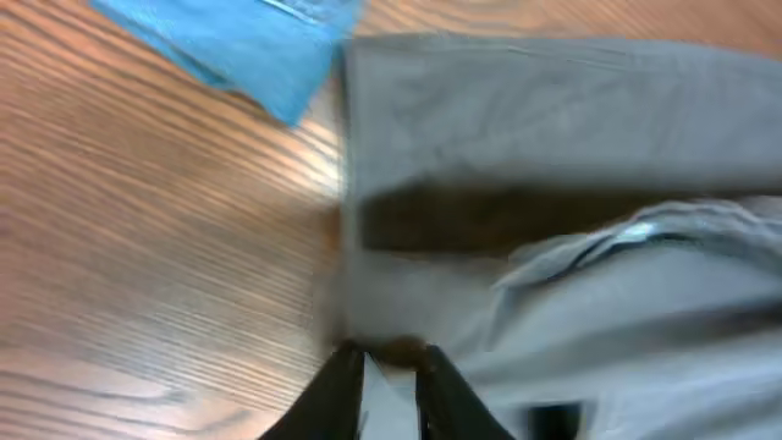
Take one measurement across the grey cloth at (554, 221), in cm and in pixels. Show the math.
True span ≈ 22.3 cm
Opposite edges: (554, 40), (554, 401)
Span in pixels = 401 - 40 = 361 px
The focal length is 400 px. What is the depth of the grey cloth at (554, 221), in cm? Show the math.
Depth = focal length × true span / span in pixels = 400 × 22.3 / 361 = 24.7 cm
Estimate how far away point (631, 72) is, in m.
0.248
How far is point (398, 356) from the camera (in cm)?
22.7
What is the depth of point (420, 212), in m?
0.227
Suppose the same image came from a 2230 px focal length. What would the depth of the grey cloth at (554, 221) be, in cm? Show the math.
Depth = focal length × true span / span in pixels = 2230 × 22.3 / 361 = 137.8 cm
